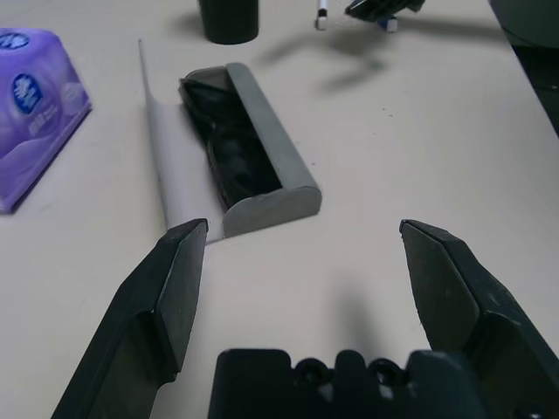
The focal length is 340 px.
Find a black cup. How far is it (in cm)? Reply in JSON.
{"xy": [230, 21], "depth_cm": 34.3}
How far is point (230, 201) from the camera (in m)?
0.179
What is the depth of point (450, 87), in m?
0.289
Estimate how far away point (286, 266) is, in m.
0.175
